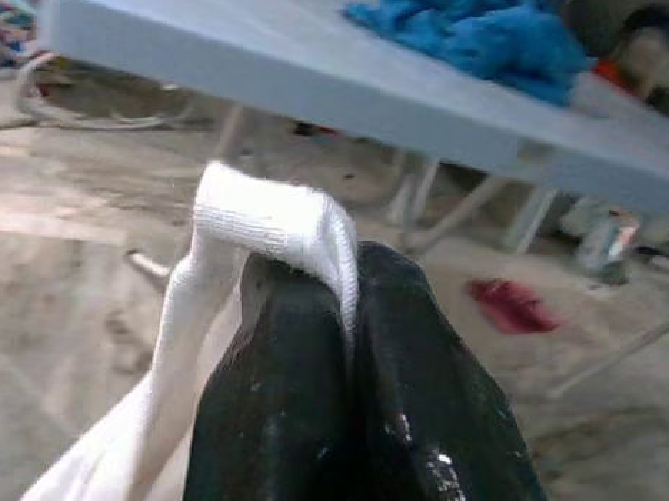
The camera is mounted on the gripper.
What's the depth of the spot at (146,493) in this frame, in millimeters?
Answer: 105 millimeters.
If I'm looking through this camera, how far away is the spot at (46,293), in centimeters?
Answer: 114.6 centimeters.
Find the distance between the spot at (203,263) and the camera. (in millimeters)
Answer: 91 millimeters.
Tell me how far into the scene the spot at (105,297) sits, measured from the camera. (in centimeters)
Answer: 119.6 centimeters.
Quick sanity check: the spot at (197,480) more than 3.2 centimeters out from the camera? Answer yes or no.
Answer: Yes.
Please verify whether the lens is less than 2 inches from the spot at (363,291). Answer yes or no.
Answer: No.
